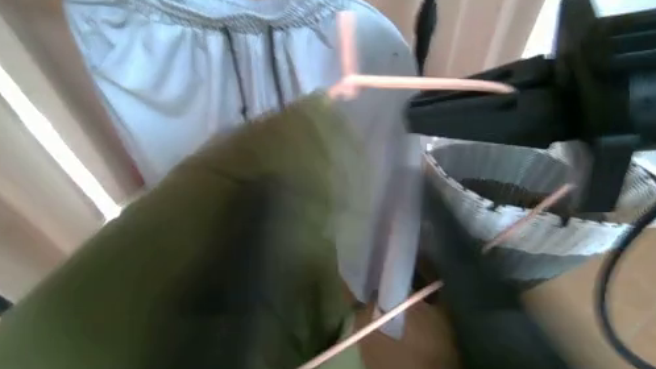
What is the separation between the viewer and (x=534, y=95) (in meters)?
0.219

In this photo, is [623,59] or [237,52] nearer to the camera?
[623,59]

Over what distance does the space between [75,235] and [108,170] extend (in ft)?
0.699

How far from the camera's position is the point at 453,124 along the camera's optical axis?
236mm

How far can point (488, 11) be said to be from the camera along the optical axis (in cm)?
118.8

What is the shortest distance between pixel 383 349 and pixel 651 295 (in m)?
0.867

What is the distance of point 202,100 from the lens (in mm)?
564

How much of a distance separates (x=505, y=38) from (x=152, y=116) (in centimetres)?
115.5

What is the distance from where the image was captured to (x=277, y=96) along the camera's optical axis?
52.8 centimetres

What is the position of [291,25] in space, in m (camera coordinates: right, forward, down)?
(-0.039, 0.447, -0.162)

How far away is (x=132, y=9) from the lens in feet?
1.564

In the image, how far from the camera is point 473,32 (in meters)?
1.210

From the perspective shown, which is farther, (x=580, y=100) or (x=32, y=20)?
(x=32, y=20)

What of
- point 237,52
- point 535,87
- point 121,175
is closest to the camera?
point 535,87

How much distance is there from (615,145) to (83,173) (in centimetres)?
70.3

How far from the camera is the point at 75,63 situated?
56.7 centimetres

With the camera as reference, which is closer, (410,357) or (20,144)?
(20,144)

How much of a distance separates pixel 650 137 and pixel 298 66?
34.4 centimetres

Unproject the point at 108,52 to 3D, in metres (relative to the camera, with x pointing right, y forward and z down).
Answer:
(-0.268, 0.519, -0.161)

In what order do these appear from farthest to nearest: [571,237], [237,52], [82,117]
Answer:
[571,237], [82,117], [237,52]

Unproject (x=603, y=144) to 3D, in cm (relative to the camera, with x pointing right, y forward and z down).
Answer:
(11.8, 19.0, -1.7)

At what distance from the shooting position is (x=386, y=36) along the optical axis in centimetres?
44.1

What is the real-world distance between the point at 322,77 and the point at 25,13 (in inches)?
13.97
